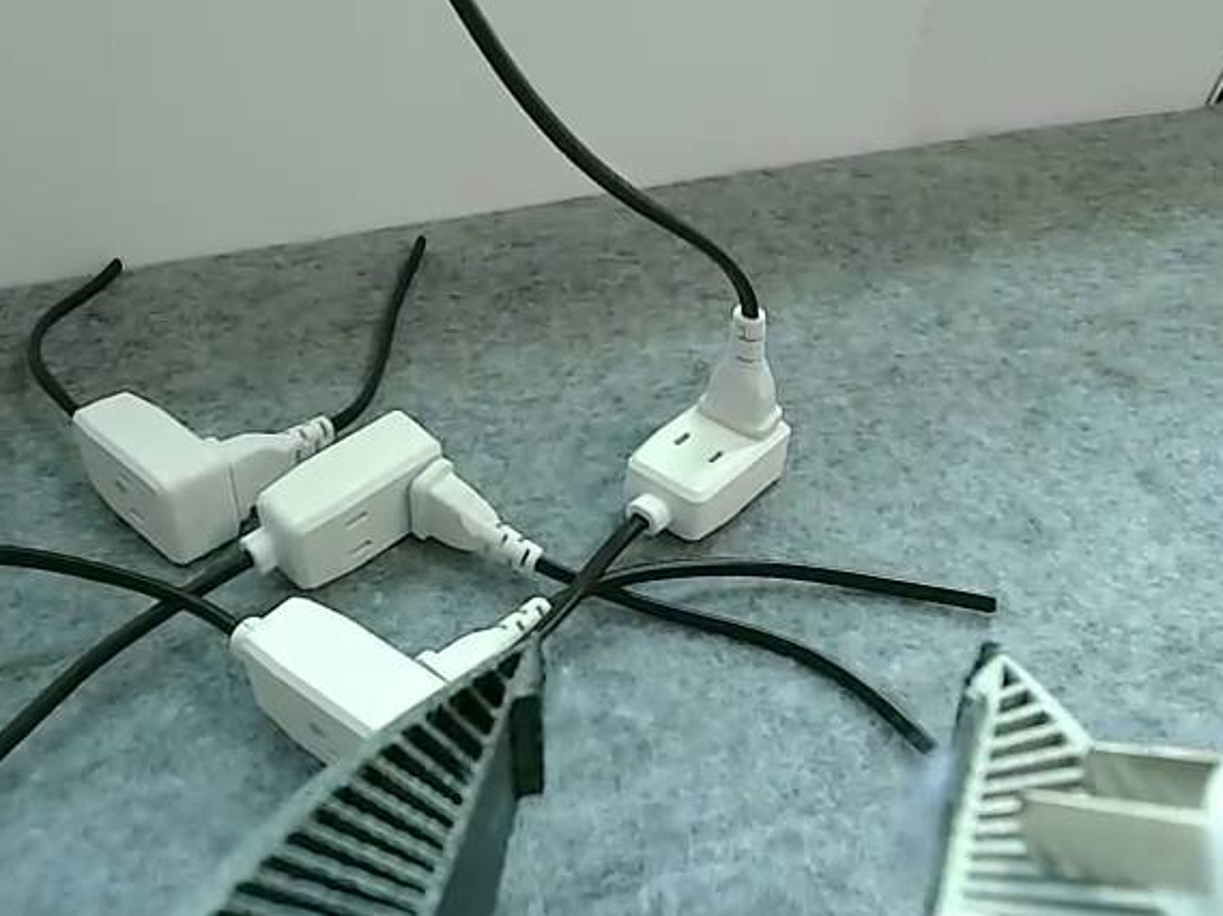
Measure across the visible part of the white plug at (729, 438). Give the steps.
Real size ≈ 3.4 cm
Edges: (688, 409), (779, 474)
Apparent size = sqrt((779 - 688)^2 + (474 - 409)^2) = 112 px
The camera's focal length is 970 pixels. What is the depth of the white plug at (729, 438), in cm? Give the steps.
Depth = focal length * real size / apparent size = 970 * 3.4 / 112 = 29.4 cm
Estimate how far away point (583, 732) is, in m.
0.232
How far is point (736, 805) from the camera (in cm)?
22.0
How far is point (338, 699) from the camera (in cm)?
20.2
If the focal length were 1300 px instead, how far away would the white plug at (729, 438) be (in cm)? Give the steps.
Depth = focal length * real size / apparent size = 1300 * 3.4 / 112 = 39.5 cm
